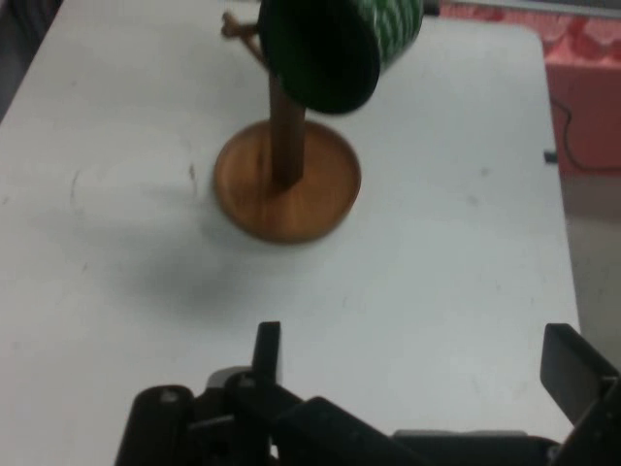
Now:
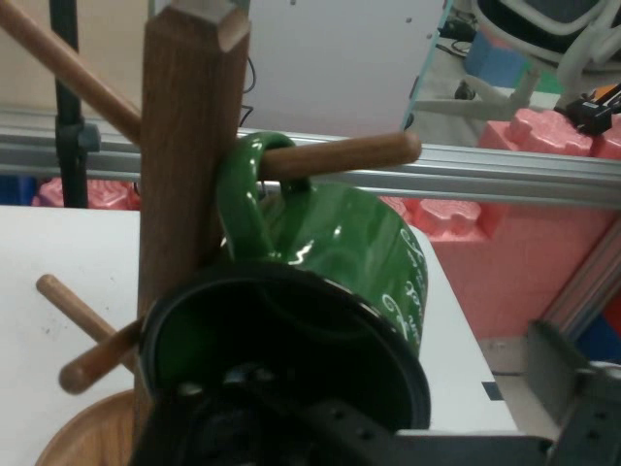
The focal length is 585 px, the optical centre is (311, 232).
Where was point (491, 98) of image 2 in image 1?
out of view
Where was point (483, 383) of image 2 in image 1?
[544, 151]
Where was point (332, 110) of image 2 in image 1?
out of view
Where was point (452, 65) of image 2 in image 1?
out of view
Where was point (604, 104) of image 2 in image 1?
out of view
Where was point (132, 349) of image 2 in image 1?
[255, 32]
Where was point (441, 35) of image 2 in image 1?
out of view
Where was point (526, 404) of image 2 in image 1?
out of view
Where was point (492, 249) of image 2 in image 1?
out of view
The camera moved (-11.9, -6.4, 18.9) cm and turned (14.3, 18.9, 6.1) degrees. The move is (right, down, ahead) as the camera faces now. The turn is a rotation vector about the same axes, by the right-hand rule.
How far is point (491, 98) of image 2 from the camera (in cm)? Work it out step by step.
In image 1: out of view, so can't triangulate
Depth by eye: about 210.3 cm
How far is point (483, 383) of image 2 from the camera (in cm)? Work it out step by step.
In image 1: (544, 151)
Lens distortion: small
Corrected for the turn = (544, 151) rotated by (-14.3, -18.9, -6.1) degrees = (337, 287)
Disparity in x = 337 - 483 = -146 px
Pixels from centre = 337 - 311 = 26 px
Depth = (focal length * move right - pixels from centre * move ahead) / disparity = (585 * (-11.9) - 26 * 18.9) / (-146) = (-6961.5 - 491.4) / (-146) = -7452.9 / (-146) = 51.0 cm
